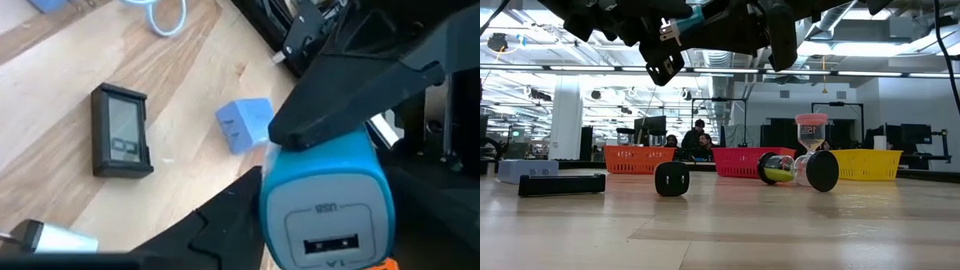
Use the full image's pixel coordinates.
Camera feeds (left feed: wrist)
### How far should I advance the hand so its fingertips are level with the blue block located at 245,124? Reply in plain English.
In the pointing direction, the distance still to close between the jaws and the blue block located at 245,124 is 21.3 cm.

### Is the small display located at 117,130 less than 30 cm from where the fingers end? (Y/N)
Y

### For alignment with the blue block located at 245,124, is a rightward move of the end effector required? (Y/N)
N

